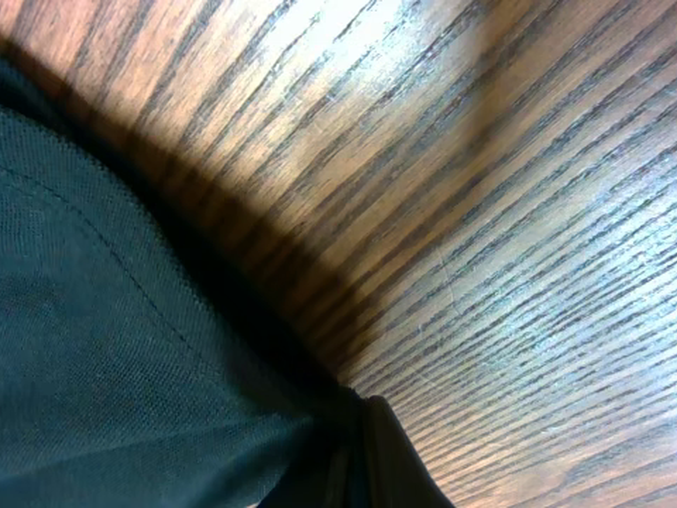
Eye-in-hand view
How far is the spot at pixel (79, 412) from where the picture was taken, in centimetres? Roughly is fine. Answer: Somewhere near 13 cm.
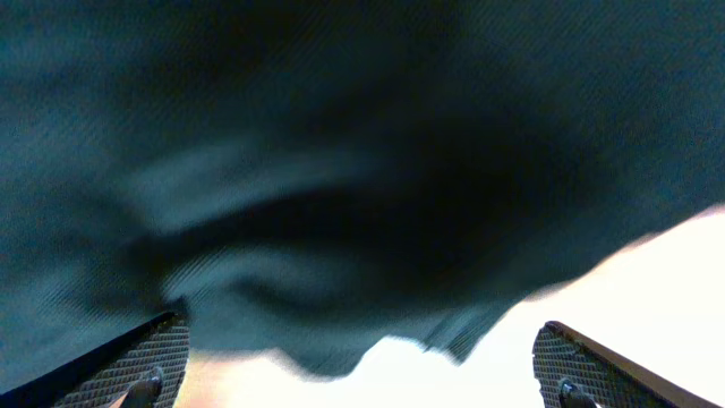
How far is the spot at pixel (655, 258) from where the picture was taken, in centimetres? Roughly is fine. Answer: Somewhere near 9 cm.
